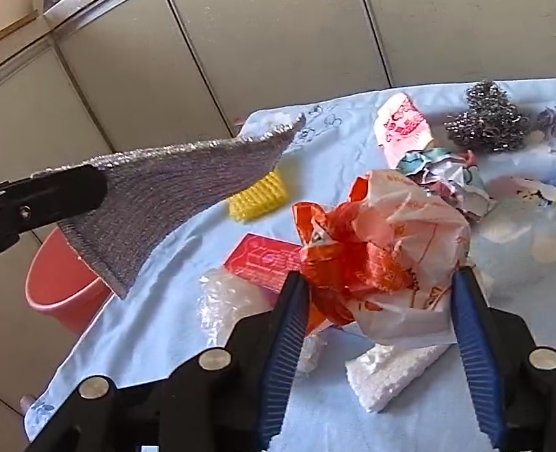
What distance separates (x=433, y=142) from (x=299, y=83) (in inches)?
24.69

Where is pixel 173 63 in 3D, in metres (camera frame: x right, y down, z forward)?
(-0.256, -0.360, 0.902)

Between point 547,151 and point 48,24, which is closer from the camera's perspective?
point 547,151

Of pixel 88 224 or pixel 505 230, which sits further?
pixel 505 230

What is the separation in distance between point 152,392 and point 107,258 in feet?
0.41

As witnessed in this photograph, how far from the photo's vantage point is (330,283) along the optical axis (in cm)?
12.0

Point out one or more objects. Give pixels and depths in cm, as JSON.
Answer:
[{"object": "orange bag", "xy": [385, 248], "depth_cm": 11.5}]

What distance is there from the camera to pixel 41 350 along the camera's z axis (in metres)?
0.82

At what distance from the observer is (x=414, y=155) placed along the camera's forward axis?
279 millimetres

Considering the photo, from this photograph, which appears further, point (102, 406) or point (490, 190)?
point (490, 190)

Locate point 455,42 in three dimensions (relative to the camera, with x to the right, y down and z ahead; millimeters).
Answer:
(339, -360, 716)

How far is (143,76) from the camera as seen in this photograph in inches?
37.12

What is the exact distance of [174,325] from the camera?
32.5 centimetres

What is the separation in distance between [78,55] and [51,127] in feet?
0.63

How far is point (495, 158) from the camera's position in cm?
30.3

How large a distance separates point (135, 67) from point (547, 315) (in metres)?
0.98

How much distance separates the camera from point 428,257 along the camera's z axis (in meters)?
0.11

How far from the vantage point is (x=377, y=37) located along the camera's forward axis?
75.4 cm
